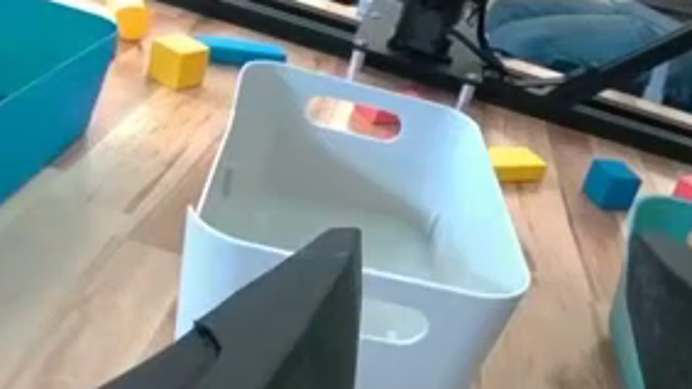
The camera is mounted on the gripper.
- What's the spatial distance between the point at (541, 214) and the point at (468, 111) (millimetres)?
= 177
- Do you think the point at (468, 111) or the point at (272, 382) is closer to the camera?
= point at (272, 382)
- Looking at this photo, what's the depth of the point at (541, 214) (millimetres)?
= 568
